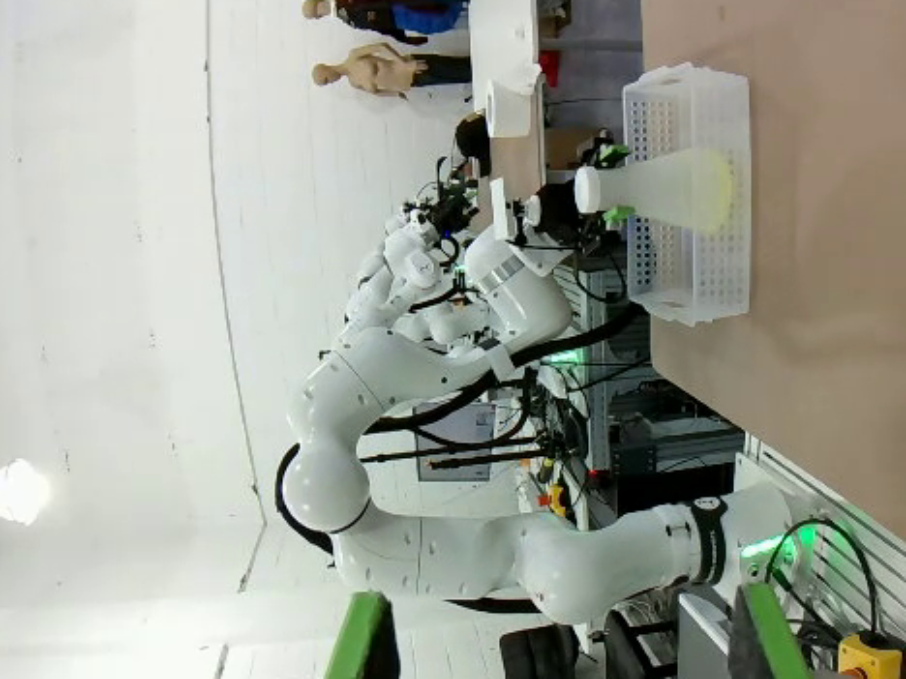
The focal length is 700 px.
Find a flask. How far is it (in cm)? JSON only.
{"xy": [684, 184], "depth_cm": 73.4}
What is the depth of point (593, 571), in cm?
85.6
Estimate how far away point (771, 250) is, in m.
0.700
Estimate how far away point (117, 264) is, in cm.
429.2
